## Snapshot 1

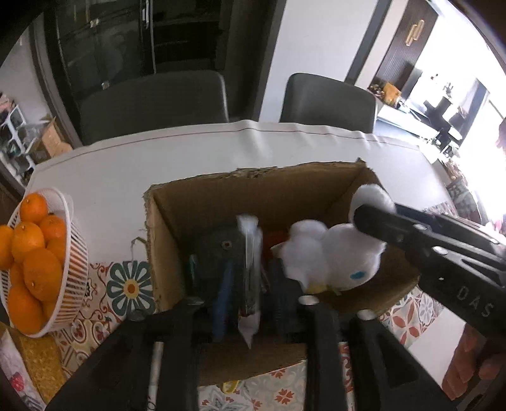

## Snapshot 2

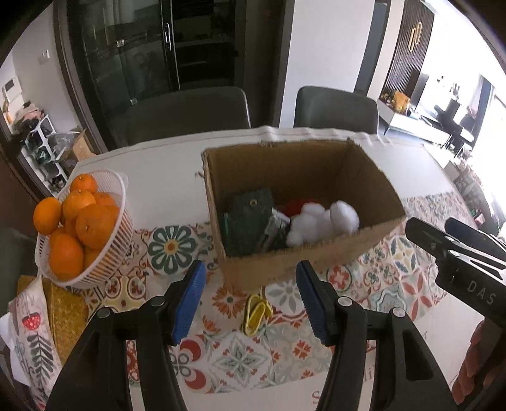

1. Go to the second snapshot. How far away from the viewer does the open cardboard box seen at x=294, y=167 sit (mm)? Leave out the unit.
283
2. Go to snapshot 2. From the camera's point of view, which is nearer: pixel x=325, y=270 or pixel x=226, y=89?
pixel x=325, y=270
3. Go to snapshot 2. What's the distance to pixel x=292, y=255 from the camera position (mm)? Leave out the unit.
173
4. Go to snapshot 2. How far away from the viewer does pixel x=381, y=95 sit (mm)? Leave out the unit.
1812
